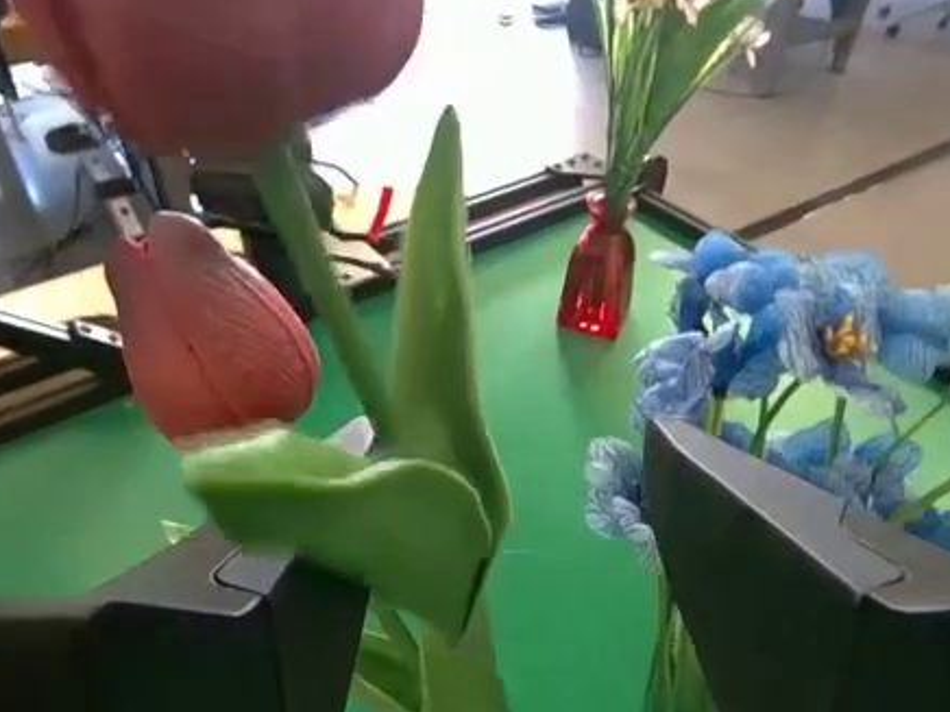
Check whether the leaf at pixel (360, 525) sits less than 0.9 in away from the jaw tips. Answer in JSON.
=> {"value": false}
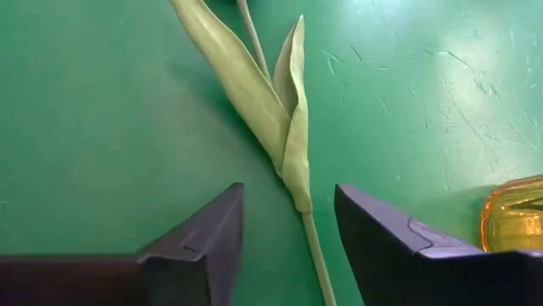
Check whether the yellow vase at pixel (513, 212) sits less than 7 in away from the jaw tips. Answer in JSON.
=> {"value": true}
